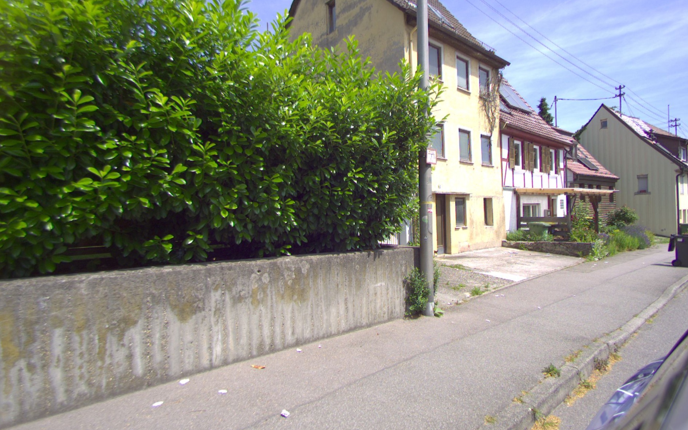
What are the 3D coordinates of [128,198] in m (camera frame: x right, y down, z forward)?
(-1.68, -0.12, 2.77)

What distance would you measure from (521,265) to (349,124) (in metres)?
7.92

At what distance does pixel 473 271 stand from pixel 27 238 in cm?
785

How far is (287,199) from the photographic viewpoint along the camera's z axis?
3.86 meters

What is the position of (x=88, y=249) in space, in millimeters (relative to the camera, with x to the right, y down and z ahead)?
(-2269, 293, 3176)

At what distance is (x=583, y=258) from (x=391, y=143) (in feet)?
32.9

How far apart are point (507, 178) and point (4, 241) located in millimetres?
15429

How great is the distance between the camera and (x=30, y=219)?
7.73ft

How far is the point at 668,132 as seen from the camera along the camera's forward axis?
108ft

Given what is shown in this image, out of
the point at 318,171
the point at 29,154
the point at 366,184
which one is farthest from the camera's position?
the point at 366,184

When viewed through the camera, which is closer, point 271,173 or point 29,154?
point 29,154

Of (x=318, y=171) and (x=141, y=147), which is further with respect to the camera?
(x=318, y=171)

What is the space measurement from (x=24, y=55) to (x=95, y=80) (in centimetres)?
36

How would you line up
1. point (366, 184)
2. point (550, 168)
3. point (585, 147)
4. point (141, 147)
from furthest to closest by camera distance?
point (585, 147) > point (550, 168) > point (366, 184) > point (141, 147)

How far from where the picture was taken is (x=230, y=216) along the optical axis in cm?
334

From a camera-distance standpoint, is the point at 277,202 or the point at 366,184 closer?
the point at 277,202

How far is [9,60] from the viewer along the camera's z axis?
2.27 metres

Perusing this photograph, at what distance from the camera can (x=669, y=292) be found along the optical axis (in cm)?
693

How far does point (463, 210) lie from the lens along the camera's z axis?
1257cm

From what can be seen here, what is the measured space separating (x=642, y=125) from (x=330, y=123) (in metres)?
34.2

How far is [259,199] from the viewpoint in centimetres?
330

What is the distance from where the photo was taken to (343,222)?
406 cm

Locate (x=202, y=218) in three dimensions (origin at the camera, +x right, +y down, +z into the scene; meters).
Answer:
(-1.28, 0.03, 3.23)
